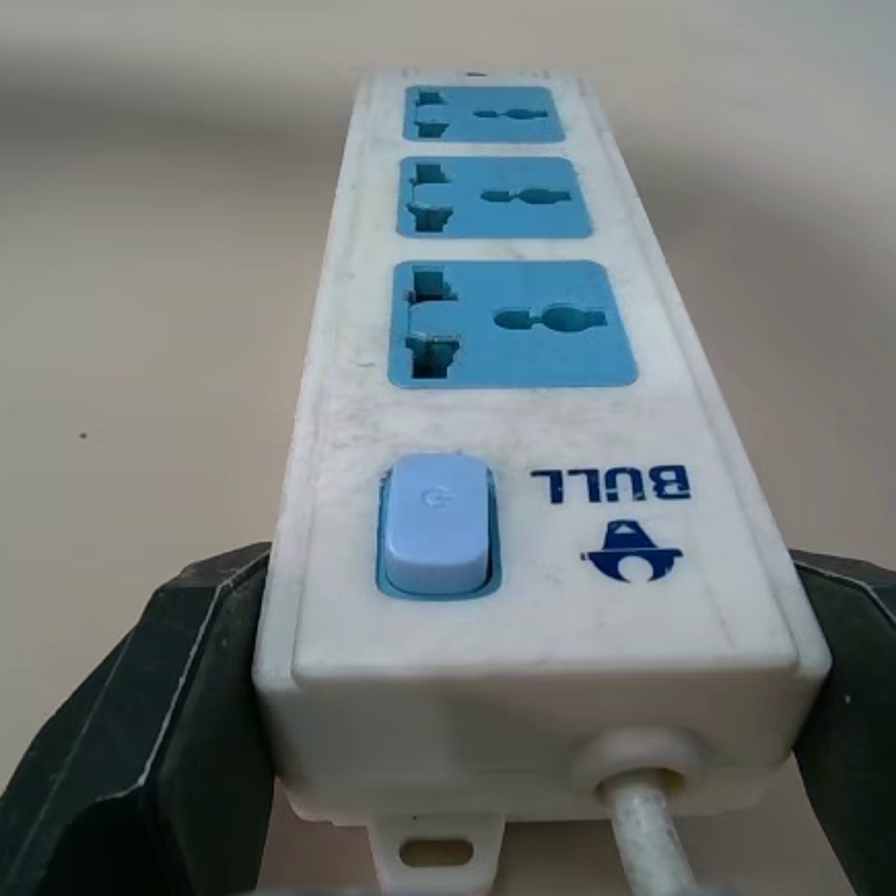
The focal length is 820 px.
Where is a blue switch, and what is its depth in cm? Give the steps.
Location: (431, 528)
Opposite edges: (380, 526), (495, 526)
Size in pixels = 495 - 380 = 115 px
Real size: about 1.1 cm
Distance from the camera = focal length * real size / size in pixels = 820 * 1.1 / 115 = 7.8 cm
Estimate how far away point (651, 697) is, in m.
0.07
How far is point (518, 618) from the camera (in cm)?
7.6
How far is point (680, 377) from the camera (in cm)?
10.3
